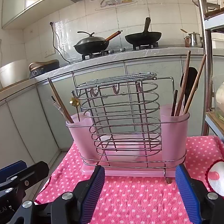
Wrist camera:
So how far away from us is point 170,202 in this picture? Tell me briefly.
Roughly 0.246 metres.
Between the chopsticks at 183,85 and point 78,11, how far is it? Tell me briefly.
Straight line: 1.709 metres.
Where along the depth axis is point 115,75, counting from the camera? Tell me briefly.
It's roughly 1.036 metres from the lens.
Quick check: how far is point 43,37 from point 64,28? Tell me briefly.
About 0.320 metres apart.
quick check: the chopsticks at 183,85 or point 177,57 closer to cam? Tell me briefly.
The chopsticks at 183,85, by the look of it.
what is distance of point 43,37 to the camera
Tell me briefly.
Roughly 1.557 metres from the viewpoint.
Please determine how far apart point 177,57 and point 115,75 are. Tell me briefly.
Somewhere around 0.457 metres.
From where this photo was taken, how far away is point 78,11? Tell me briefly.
It's 1.388 metres away.
